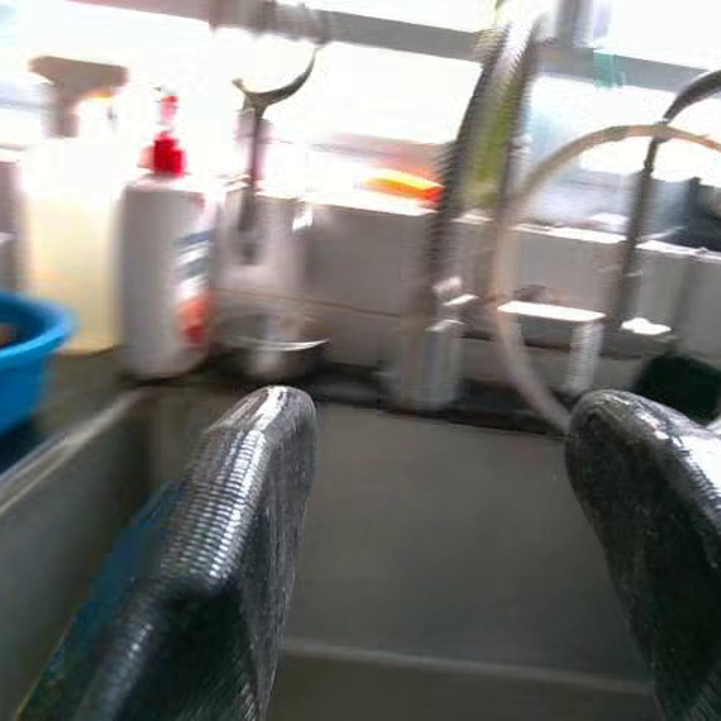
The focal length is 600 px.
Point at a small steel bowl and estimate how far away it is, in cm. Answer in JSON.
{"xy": [266, 346], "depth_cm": 44.0}
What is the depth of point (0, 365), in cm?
28.4
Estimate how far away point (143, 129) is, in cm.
42.2
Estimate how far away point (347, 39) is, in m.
0.456
